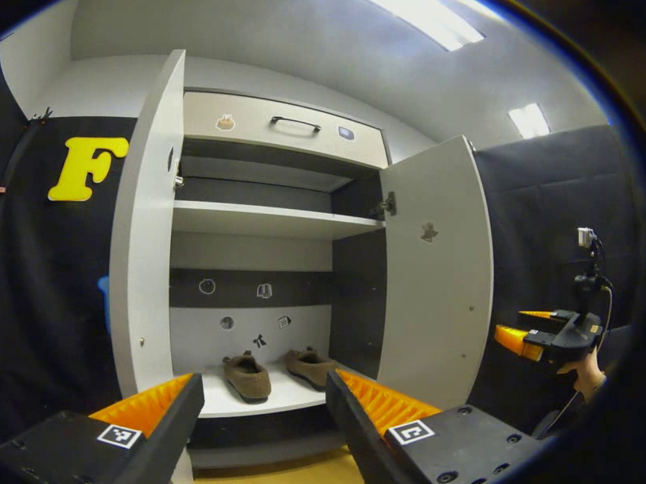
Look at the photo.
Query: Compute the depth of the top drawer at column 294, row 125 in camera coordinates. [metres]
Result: 0.534 m.
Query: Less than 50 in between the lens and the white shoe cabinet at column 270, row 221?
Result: yes
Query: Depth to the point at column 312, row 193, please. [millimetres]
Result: Approximately 842 mm.
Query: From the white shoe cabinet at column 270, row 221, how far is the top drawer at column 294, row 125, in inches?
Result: They're about 10.3 in apart.
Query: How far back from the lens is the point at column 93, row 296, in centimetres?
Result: About 56.0 cm.
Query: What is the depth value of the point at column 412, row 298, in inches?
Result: Roughly 19.8 in from the viewpoint.
